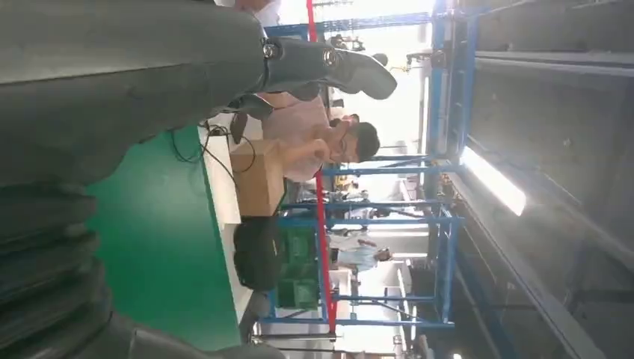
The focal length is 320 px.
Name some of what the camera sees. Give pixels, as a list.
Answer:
- cardboard box (257, 179)

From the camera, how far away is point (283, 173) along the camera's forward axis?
1233 mm
